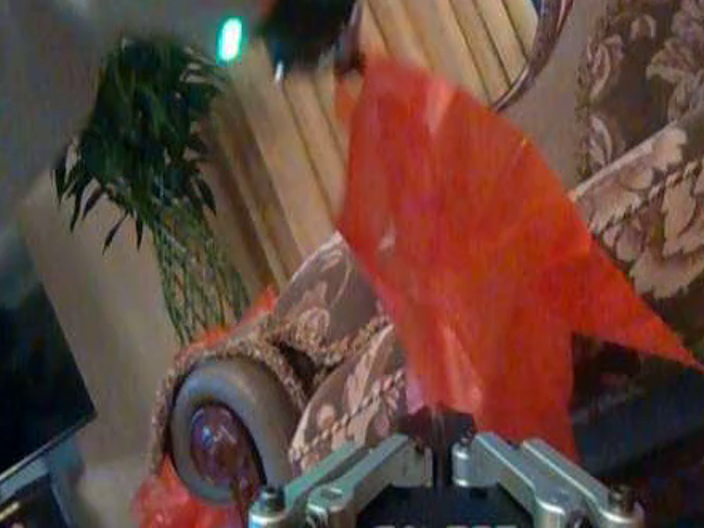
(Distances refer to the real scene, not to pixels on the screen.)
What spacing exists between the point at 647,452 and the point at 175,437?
915mm

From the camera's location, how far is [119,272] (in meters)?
2.60

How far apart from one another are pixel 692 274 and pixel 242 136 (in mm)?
2396

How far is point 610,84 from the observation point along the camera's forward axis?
1209 millimetres

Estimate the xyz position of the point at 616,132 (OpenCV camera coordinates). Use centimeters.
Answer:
(64.0, -23.9, 119.5)

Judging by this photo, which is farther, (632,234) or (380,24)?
(380,24)

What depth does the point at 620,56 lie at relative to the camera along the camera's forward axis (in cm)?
119.7

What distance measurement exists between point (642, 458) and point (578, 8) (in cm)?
111.9

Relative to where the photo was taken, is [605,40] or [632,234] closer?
[632,234]

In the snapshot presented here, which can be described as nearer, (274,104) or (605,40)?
(605,40)

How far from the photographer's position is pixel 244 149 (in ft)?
9.04

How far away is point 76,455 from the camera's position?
2.37 metres

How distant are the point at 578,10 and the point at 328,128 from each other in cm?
131.5

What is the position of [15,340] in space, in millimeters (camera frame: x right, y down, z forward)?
(-1321, 224, 2175)

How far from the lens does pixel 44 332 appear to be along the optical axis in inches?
87.91

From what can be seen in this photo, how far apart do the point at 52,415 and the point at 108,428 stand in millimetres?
291

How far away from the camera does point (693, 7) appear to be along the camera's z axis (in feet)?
3.61

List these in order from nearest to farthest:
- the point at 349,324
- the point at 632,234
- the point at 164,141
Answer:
1. the point at 632,234
2. the point at 349,324
3. the point at 164,141

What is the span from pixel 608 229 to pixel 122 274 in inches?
94.92

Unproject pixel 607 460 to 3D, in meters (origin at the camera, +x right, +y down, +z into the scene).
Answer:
(0.407, 0.235, 0.794)

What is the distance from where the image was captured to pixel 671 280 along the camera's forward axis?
25.23 inches

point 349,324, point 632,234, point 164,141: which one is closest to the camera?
point 632,234

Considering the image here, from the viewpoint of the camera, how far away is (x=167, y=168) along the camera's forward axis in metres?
2.15
